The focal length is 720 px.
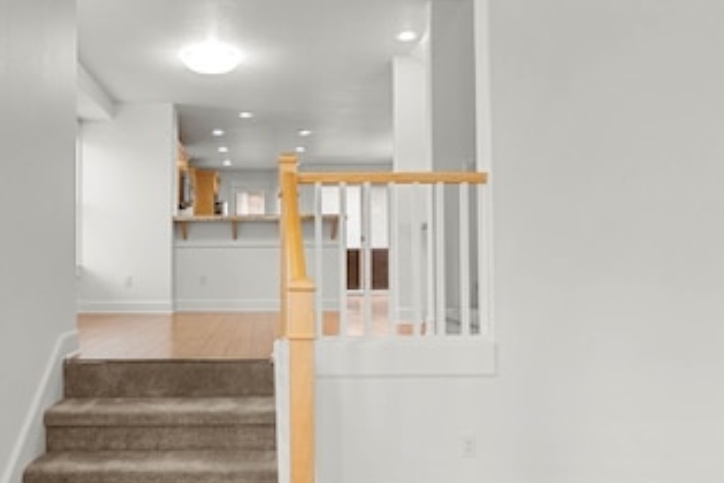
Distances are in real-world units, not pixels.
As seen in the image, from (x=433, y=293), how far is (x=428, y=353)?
31 cm

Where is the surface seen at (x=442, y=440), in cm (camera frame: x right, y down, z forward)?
(38, 98, 355)

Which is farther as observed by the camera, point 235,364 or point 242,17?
point 242,17

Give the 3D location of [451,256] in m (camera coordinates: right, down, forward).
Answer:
(0.58, 0.11, 5.07)

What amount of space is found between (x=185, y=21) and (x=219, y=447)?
10.8 ft

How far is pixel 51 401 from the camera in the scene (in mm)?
3035

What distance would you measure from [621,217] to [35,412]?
290cm

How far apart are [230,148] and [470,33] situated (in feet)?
19.5

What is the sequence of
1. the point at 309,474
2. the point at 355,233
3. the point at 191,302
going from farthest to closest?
the point at 355,233 → the point at 191,302 → the point at 309,474

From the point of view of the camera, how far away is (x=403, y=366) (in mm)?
3536

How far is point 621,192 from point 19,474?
3.06 m

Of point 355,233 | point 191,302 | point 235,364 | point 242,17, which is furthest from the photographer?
point 355,233

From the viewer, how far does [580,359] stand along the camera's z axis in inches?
145

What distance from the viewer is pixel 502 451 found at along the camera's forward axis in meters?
3.60

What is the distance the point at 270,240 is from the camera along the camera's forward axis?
784 centimetres

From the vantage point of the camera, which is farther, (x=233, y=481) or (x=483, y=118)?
(x=483, y=118)

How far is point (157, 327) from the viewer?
18.1 ft

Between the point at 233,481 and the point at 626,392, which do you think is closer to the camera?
the point at 233,481

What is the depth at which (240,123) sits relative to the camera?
8.66 m

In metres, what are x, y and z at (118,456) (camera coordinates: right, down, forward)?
(-1.04, 0.92, 2.90)

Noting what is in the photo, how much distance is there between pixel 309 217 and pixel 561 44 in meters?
4.73

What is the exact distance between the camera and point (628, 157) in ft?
12.4

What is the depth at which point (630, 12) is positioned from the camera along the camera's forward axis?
12.7 feet
